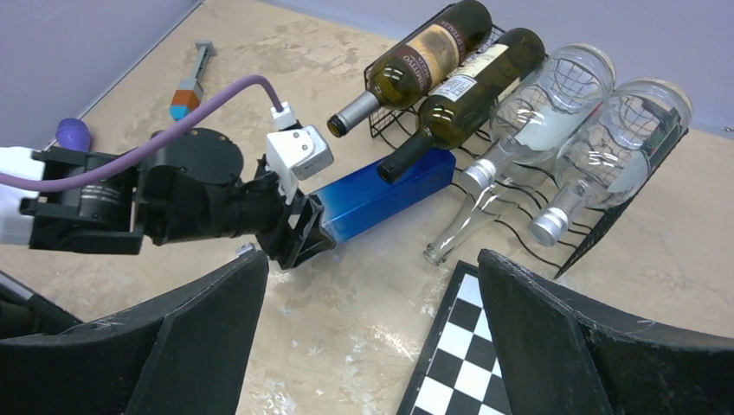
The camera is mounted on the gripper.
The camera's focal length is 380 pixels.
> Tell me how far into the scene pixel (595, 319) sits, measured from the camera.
From where the picture was taken, pixel (595, 319) is about 8.2 centimeters away.
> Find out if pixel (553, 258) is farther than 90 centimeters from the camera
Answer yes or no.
no
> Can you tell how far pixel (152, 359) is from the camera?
The camera depth at pixel (152, 359) is 7.0 centimeters.
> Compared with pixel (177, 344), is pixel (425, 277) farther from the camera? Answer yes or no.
yes
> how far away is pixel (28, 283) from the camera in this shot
The estimated depth of pixel (28, 283) from the camera is 56.3 centimeters.
